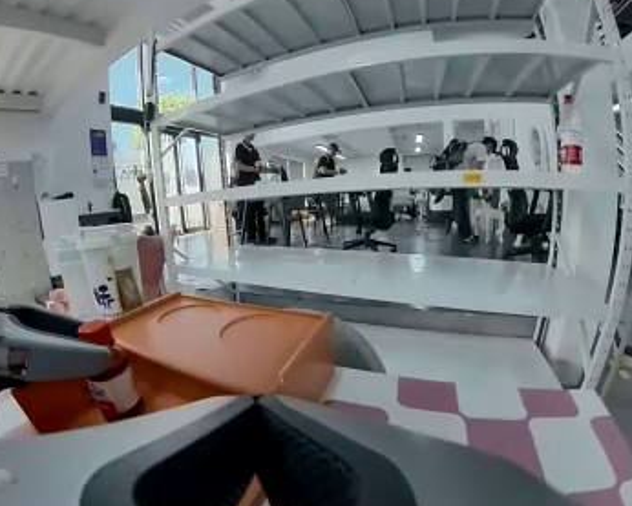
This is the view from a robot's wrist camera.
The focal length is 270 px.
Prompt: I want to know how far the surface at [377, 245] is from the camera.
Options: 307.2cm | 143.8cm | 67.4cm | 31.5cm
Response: 307.2cm

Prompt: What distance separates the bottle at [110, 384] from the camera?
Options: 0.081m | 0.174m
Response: 0.174m

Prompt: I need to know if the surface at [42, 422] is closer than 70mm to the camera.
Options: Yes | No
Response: No

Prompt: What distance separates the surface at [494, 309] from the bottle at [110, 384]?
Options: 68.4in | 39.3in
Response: 39.3in

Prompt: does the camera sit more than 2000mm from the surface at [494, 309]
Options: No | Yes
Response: No

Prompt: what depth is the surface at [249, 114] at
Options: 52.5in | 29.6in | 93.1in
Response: 52.5in

